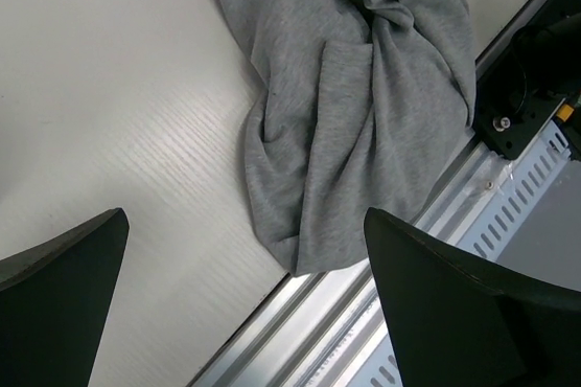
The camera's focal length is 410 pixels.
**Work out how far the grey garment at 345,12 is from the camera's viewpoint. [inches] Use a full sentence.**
The photo places the grey garment at 345,12 at a depth of 11.7 inches.

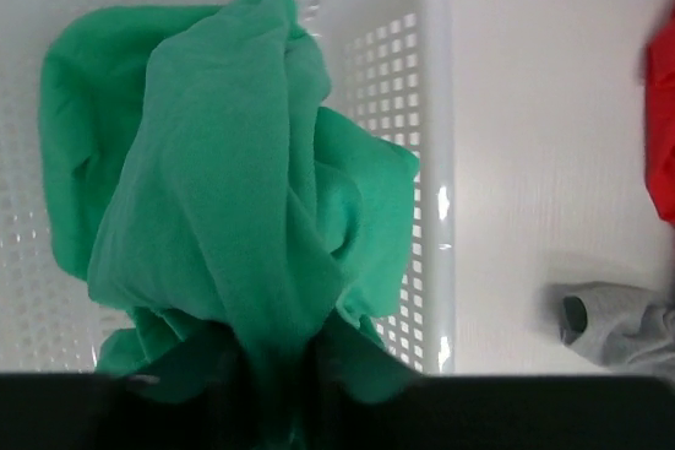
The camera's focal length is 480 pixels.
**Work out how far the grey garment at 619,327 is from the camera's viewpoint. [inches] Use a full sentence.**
The photo places the grey garment at 619,327 at a depth of 14.1 inches.

